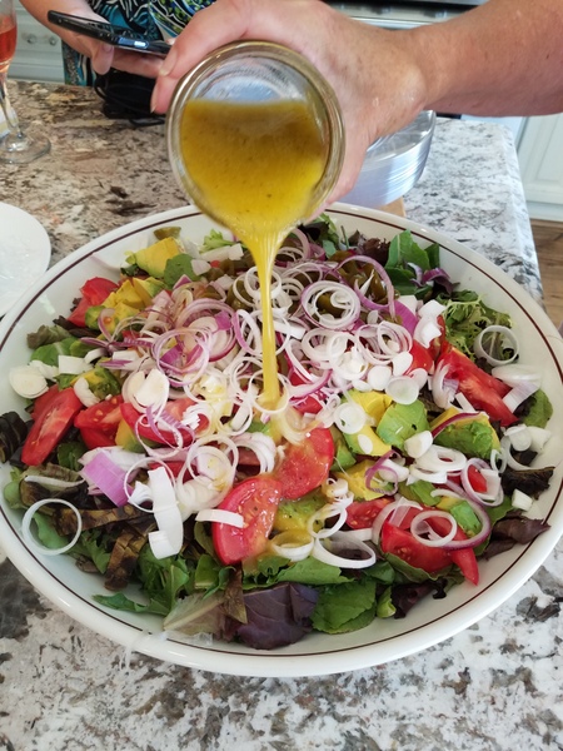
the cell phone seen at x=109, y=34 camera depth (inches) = 25
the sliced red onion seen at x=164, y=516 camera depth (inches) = 19
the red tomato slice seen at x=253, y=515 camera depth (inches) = 20
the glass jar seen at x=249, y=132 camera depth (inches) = 19
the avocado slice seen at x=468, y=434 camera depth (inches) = 21
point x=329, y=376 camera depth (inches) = 21
